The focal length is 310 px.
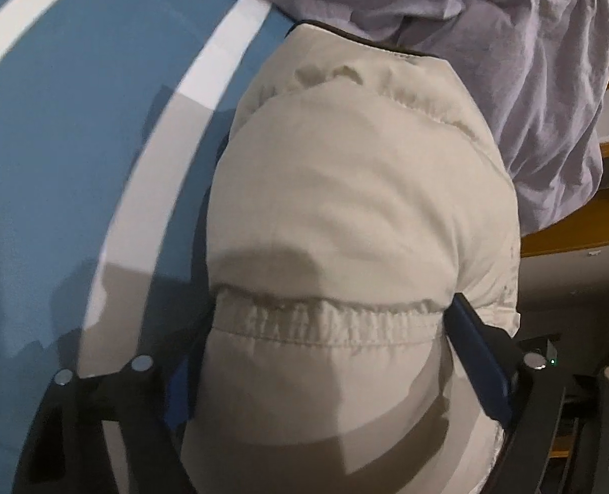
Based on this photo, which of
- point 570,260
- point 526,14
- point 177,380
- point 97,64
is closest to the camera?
point 177,380

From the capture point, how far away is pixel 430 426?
8.9 cm

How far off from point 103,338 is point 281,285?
3.36 inches

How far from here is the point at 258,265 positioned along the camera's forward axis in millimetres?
89

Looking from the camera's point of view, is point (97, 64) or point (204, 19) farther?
point (204, 19)

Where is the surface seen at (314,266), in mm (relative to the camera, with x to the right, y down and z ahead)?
(3, 5, 84)

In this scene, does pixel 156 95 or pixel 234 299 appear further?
pixel 156 95

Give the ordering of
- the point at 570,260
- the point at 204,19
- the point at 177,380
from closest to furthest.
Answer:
the point at 177,380 → the point at 204,19 → the point at 570,260

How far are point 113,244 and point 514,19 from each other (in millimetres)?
355

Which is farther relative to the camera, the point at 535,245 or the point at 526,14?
the point at 535,245

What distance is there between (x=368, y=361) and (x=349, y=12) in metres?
0.27

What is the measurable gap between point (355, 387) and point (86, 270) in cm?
11.0

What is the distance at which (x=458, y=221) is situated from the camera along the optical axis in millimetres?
95

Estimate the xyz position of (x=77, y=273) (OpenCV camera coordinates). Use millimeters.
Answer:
(-93, 13, 102)

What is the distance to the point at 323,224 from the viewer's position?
8.5 cm

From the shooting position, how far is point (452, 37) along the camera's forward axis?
22.0 cm

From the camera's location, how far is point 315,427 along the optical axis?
3.08 inches

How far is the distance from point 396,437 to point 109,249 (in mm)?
128

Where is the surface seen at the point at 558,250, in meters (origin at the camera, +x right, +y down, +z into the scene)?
(1.255, 0.049, 1.163)

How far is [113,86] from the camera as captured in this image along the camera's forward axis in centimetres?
11.5

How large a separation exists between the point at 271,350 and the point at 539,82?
369mm

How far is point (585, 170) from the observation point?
1.263 feet

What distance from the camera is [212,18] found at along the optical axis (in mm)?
156
